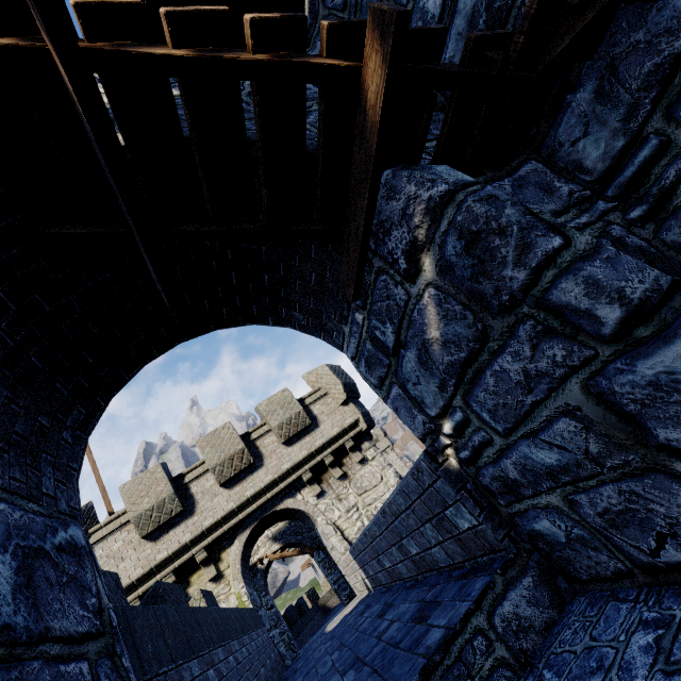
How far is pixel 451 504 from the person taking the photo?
3.19 metres

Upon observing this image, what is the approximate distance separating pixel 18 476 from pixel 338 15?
5.26 meters

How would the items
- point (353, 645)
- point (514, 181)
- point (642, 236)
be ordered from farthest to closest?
point (353, 645), point (514, 181), point (642, 236)

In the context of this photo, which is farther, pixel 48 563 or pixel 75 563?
pixel 75 563

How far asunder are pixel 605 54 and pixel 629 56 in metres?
0.15

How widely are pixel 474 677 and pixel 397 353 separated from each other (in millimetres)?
2326

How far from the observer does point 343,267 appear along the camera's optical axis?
9.32 ft

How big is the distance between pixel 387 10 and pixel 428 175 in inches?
31.7

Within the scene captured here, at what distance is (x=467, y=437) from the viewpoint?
2.83m

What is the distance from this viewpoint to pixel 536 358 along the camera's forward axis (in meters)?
1.97

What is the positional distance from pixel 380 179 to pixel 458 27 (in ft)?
6.59

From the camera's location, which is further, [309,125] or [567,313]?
[309,125]

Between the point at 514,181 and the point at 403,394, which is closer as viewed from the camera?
the point at 514,181

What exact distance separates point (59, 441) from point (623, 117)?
4.92m

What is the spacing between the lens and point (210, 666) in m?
3.84

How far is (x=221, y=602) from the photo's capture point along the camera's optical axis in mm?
10203

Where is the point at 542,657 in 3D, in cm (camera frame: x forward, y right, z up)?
(232, 138, -216)

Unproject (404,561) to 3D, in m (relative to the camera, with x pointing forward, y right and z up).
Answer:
(5.17, 0.98, -3.35)

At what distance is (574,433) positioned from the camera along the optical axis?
2.00m

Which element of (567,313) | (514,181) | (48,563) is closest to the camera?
(567,313)

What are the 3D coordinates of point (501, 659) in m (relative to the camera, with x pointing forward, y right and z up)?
(2.37, 1.12, -2.22)

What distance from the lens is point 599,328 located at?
163 cm

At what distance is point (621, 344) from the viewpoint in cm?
159
